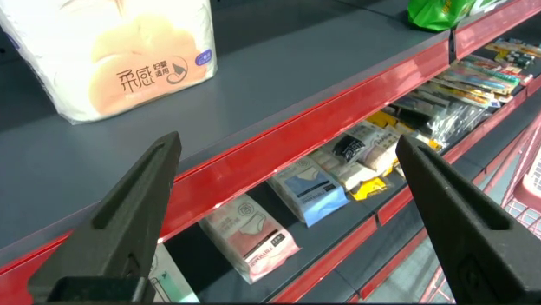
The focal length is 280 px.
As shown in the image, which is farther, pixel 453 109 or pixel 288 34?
pixel 453 109

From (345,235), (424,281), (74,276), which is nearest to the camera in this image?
(74,276)

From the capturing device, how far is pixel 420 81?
1.212ft

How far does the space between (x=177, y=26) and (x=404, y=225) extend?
1.03 meters

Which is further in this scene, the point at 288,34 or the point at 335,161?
the point at 335,161

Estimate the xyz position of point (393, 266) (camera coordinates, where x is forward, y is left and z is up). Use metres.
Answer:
(0.960, -0.412, -0.382)

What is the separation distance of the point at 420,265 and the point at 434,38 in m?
0.95

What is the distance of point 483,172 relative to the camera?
118.4 centimetres

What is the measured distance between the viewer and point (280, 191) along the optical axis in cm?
68.5

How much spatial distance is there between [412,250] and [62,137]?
108.5 cm

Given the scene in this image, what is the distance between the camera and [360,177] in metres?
0.69

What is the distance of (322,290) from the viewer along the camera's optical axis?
902 millimetres

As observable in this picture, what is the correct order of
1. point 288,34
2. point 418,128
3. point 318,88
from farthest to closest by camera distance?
1. point 418,128
2. point 288,34
3. point 318,88

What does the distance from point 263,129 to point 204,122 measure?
5.3 cm

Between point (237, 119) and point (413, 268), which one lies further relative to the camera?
point (413, 268)

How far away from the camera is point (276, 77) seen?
308 millimetres

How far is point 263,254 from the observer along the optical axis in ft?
1.85

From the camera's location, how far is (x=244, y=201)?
0.65 metres

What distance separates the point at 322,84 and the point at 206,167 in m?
0.14

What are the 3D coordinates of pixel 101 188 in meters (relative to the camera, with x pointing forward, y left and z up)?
(0.210, 0.125, -0.026)

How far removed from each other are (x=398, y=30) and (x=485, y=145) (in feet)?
3.76

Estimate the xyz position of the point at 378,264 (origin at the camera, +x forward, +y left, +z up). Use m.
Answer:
(0.948, -0.358, -0.371)

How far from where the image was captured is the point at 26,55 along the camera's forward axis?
218mm
